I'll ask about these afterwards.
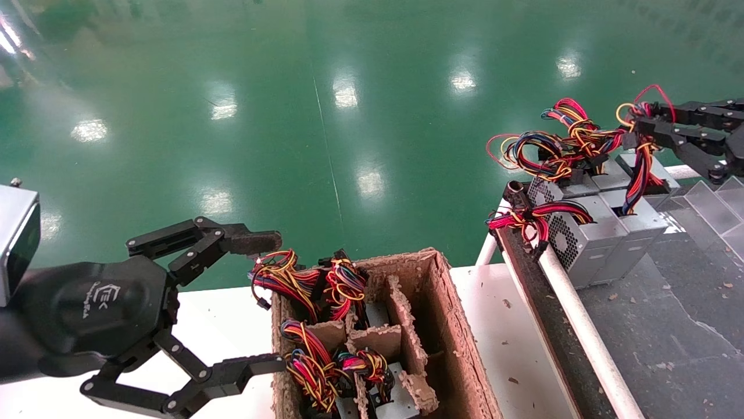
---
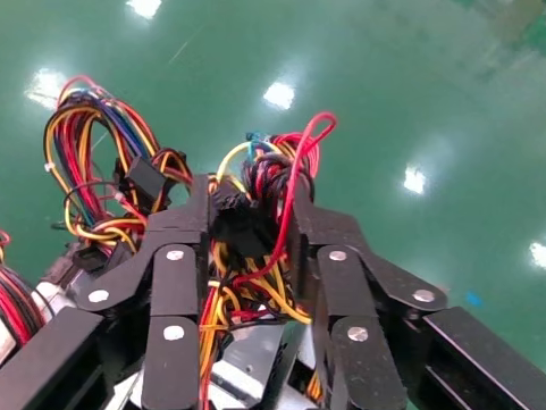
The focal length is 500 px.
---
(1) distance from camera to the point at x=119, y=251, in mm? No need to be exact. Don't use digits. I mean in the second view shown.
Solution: Two hundred seventy-two millimetres
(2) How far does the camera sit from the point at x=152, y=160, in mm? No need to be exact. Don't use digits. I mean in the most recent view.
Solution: Two hundred eighty-one millimetres
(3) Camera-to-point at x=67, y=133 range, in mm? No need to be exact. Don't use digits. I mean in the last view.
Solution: Two hundred eighty-three millimetres
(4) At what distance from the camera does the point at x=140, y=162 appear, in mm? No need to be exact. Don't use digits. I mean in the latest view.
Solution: Two hundred seventy-three millimetres
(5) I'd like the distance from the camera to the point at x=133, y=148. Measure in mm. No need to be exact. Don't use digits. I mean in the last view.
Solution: Two hundred eighty millimetres
